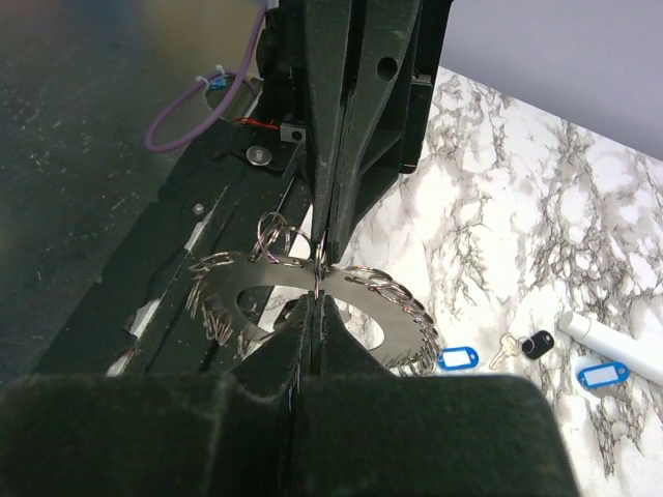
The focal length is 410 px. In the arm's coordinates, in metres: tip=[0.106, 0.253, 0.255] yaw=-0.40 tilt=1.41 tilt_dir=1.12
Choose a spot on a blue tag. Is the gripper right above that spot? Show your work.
Blue tag: at (608, 373)
Going straight down, the gripper lands at: (255, 411)
Gap right in the image ~ 0.369 m
Gap up in the image ~ 0.042 m
Image right, in the arm's axes = (cos(yaw), sin(yaw)) = (cos(-0.40), sin(-0.40)) = (0.921, -0.389)
Image up, in the arm's axes = (-sin(yaw), cos(yaw)) = (0.389, 0.921)
Move = gap right * image right + gap up * image up = 0.369 * (0.921, -0.389) + 0.042 * (0.389, 0.921) = (0.356, -0.105) m
Goal = tip + move = (0.106, 0.253) + (0.356, -0.105) = (0.462, 0.148) m
Length of the move = sqrt(0.356**2 + (-0.105)**2) = 0.371 m
Lined up (within 0.02 m)? 0.371 >= 0.02, so no
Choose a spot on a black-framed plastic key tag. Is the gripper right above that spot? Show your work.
Black-framed plastic key tag: at (535, 346)
Going straight down, the gripper lands at: (255, 411)
Gap right in the image ~ 0.299 m
Gap up in the image ~ 0.073 m
Image right, in the arm's axes = (cos(yaw), sin(yaw)) = (cos(-0.40), sin(-0.40)) = (0.921, -0.389)
Image up, in the arm's axes = (-sin(yaw), cos(yaw)) = (0.389, 0.921)
Move = gap right * image right + gap up * image up = 0.299 * (0.921, -0.389) + 0.073 * (0.389, 0.921) = (0.304, -0.049) m
Goal = tip + move = (0.106, 0.253) + (0.304, -0.049) = (0.410, 0.204) m
Length of the move = sqrt(0.304**2 + (-0.049)**2) = 0.308 m
Lined up (within 0.02 m)? 0.308 >= 0.02, so no
